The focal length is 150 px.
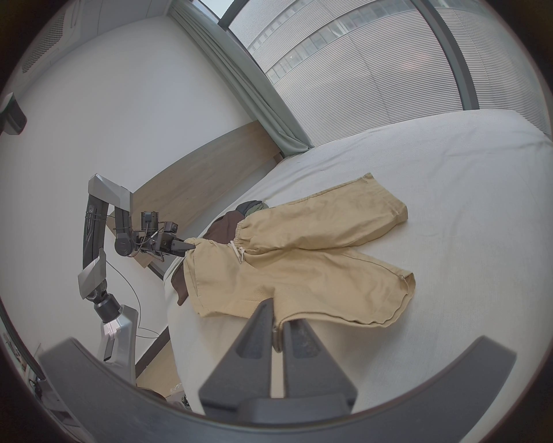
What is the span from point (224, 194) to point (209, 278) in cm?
90.2

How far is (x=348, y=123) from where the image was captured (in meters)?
0.968

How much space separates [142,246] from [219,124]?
3.834 ft

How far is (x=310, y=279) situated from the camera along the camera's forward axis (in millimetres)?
247

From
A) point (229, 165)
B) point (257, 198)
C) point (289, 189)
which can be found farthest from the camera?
point (229, 165)

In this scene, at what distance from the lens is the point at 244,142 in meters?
1.180

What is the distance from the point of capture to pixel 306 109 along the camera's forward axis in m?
1.064

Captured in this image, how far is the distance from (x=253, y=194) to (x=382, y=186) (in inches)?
28.80

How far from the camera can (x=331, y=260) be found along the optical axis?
25.1cm

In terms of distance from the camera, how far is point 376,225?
232 mm

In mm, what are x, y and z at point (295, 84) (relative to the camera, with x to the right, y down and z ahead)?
(160, -1125, 960)

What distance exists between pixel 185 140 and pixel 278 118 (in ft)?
2.516

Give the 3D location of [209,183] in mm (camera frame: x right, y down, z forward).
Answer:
(-475, -276, 1007)

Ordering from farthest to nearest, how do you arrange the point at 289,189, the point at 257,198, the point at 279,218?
the point at 257,198 > the point at 289,189 > the point at 279,218

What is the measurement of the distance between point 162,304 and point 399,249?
1.317 m

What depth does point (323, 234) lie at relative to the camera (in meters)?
0.291

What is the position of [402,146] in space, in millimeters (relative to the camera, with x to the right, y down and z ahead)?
(474, -284, 418)

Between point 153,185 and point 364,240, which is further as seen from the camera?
point 153,185

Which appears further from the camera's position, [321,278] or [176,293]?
[176,293]

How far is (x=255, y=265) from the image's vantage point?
35.6 cm

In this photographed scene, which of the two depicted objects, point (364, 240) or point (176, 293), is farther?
point (176, 293)

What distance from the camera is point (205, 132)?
1.015m

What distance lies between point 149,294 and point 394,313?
1.271m
